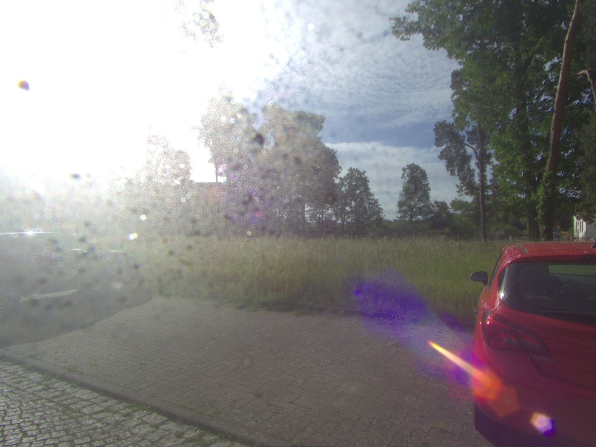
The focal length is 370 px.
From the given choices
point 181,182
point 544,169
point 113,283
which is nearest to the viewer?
point 113,283

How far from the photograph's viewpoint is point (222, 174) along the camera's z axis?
176 ft

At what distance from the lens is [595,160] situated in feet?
53.4

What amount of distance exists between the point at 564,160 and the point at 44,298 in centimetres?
2829

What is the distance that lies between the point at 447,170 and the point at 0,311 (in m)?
44.6

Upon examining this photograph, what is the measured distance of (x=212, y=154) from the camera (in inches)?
2079

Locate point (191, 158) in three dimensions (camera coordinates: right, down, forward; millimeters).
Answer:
(-21286, -12422, 73565)

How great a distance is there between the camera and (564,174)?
21999mm

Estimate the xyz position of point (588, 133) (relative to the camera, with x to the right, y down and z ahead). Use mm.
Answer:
(14597, -4354, 18367)

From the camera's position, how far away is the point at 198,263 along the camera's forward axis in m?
10.9

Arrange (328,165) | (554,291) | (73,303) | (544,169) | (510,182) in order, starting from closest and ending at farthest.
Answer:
1. (554,291)
2. (73,303)
3. (544,169)
4. (510,182)
5. (328,165)

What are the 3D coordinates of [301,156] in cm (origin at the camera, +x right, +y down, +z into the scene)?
(49, -883, 5060)

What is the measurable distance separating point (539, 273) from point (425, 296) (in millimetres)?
4507

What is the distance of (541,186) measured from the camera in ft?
78.3

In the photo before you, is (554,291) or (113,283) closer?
(554,291)

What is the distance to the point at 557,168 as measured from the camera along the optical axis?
20631 millimetres

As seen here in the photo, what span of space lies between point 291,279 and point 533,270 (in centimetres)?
611

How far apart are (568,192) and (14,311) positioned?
28887mm

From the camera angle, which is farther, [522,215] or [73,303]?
[522,215]

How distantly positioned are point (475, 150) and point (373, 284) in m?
39.0

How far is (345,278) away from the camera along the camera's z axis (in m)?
8.45

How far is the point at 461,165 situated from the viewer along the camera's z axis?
43.7 metres

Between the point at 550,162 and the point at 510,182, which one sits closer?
the point at 550,162
